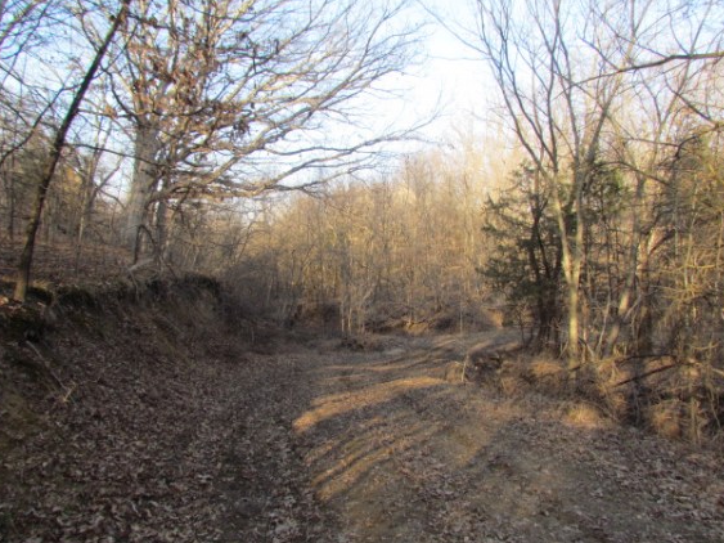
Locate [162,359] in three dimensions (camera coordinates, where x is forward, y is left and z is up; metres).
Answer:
(11.22, 4.59, -2.03)

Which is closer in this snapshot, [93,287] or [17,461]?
[17,461]

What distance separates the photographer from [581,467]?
7.51 metres

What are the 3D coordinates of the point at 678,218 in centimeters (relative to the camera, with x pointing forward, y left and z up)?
(967, -639, 108)

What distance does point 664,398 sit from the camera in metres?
10.2

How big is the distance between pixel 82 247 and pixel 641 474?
1460 centimetres

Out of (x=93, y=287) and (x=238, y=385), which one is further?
(x=238, y=385)

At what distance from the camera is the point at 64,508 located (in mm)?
4764

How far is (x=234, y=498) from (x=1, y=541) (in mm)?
2447

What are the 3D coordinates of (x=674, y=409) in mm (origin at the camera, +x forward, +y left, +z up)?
(9416, -6122, -2707)

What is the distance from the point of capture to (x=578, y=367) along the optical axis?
11759mm

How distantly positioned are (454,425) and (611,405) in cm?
369

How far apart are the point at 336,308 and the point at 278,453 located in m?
25.1

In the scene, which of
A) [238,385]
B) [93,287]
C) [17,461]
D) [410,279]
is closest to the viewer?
[17,461]

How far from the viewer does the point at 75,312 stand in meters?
9.20

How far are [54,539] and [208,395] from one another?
6.34m

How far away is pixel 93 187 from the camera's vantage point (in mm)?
12987

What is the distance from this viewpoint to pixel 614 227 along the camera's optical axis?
14814 mm

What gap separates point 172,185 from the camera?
15.9 m

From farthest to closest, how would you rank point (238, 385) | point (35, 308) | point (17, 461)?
1. point (238, 385)
2. point (35, 308)
3. point (17, 461)

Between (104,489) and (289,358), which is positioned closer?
(104,489)

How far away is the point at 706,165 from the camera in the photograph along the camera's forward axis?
838 cm

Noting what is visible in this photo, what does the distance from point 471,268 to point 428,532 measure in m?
28.1
